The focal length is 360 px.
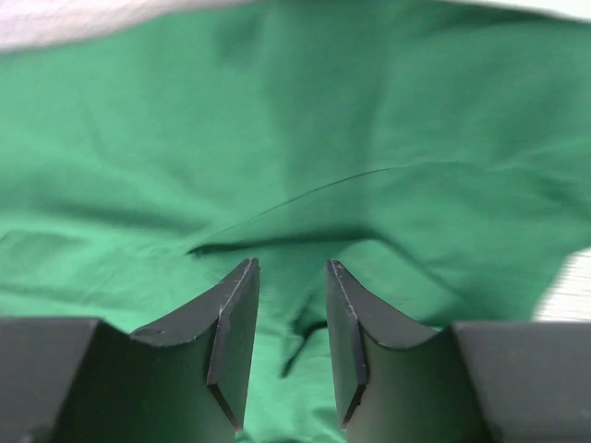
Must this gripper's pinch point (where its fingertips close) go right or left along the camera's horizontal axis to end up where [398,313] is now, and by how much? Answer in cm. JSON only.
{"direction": "right", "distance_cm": 2.8}

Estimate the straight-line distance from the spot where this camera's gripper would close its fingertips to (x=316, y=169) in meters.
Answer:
0.06

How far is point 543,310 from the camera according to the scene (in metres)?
0.19

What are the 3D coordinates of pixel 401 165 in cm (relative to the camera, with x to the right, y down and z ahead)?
(5.1, -2.7, 17.6)

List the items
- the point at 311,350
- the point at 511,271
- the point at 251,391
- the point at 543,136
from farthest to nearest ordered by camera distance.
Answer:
the point at 251,391
the point at 311,350
the point at 511,271
the point at 543,136

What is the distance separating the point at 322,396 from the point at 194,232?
0.493 ft

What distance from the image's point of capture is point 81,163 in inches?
9.06

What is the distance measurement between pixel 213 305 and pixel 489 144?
138mm

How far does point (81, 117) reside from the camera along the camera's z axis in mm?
216

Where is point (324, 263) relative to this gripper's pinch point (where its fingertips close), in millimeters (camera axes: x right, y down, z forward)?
(19, 6, 59)

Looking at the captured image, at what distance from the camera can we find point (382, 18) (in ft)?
0.49

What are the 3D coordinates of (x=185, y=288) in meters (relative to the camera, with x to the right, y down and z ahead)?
(-0.078, 0.047, 0.252)

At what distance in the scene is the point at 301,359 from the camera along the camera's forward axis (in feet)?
0.82

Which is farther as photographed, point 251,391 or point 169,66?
point 251,391

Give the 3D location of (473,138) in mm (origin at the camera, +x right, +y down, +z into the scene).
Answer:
(79, -37, 160)

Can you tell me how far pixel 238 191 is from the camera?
20.6 cm

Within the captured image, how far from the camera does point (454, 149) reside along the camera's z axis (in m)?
0.17

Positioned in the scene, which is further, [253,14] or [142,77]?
[142,77]

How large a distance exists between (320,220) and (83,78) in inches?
6.20

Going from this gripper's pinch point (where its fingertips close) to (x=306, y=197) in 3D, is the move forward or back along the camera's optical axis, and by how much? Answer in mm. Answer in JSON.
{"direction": "forward", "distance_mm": 46}

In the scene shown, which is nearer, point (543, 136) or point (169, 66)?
point (543, 136)

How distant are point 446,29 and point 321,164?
0.262 ft

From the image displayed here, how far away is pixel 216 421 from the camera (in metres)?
0.08

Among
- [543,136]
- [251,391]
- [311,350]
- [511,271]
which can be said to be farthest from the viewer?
[251,391]

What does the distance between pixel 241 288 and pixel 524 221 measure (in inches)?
5.56

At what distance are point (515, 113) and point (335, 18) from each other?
0.09m

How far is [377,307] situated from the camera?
91 millimetres
